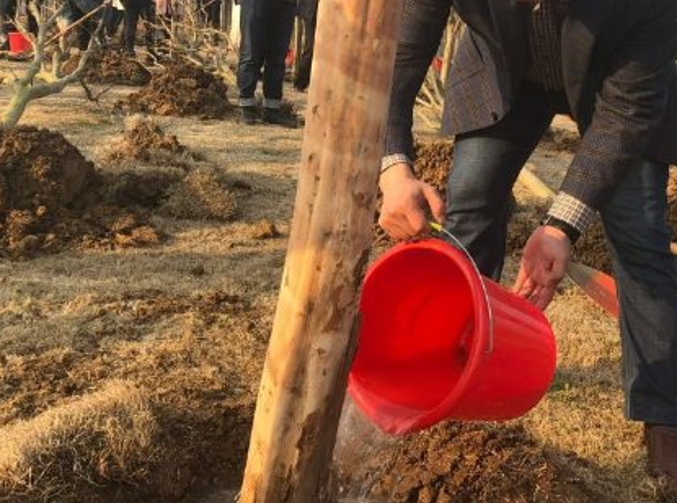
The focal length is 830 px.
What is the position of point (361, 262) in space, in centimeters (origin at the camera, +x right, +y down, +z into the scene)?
(5, 2, 172)

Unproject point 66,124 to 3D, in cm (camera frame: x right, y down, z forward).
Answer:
(-239, -111, 725)

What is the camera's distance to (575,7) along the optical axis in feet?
6.50

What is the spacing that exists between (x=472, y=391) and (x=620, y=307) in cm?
96

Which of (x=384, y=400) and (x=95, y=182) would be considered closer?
(x=384, y=400)

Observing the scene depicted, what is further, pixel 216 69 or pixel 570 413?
pixel 216 69

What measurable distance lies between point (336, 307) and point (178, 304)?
196cm

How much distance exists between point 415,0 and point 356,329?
0.93 meters

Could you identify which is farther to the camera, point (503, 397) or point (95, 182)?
point (95, 182)

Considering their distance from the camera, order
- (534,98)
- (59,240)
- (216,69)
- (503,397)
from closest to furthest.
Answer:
(503,397) → (534,98) → (59,240) → (216,69)

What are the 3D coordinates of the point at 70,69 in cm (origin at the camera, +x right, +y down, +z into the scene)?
(-327, -223, 1006)

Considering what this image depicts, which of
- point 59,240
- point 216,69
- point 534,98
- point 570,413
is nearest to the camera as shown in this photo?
point 534,98

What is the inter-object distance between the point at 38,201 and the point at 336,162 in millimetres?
3147

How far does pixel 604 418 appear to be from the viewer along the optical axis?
2.86 metres

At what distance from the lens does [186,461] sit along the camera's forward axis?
2.45m

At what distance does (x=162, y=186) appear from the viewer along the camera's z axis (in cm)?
496

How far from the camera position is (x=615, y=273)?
8.23 ft

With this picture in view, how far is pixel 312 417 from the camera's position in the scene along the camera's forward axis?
183 centimetres

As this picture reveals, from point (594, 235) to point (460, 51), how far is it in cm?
245

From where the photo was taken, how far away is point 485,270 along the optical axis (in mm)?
2669

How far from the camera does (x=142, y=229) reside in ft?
14.4

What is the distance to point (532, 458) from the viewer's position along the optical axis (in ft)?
8.09

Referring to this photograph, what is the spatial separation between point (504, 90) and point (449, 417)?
991mm
